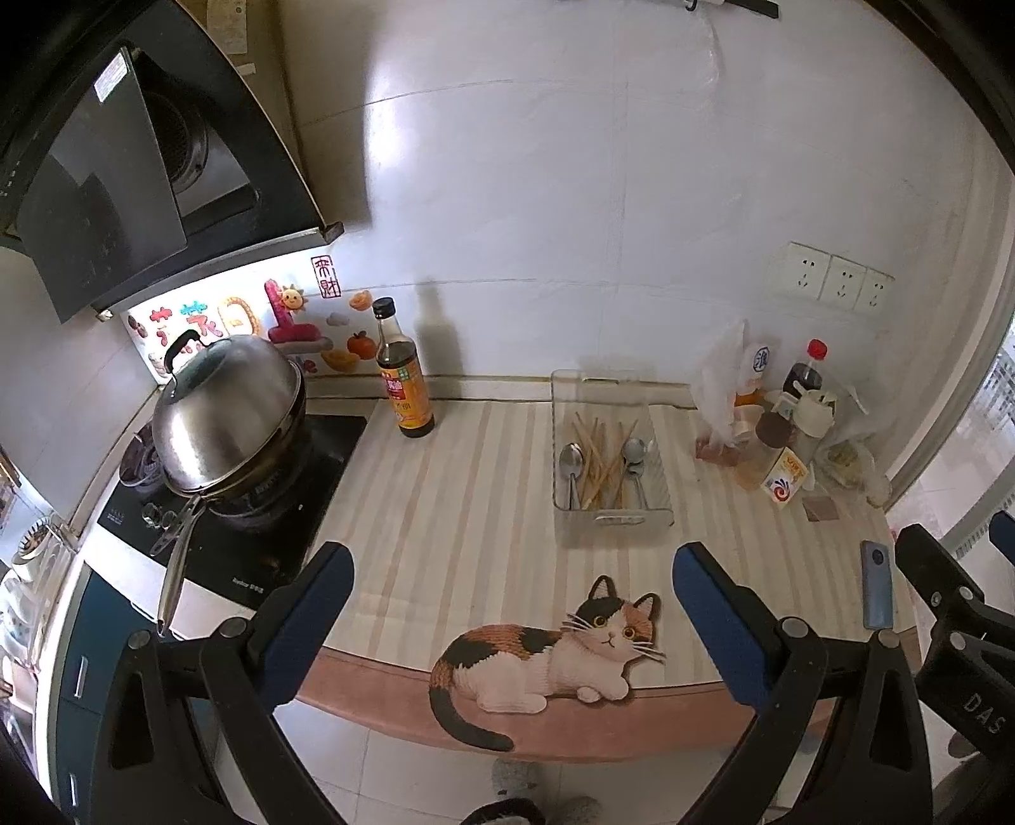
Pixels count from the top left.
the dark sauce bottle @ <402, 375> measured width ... 63 millimetres.
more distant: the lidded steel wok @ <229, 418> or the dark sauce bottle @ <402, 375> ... The dark sauce bottle.
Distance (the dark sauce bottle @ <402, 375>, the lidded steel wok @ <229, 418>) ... 265 millimetres.
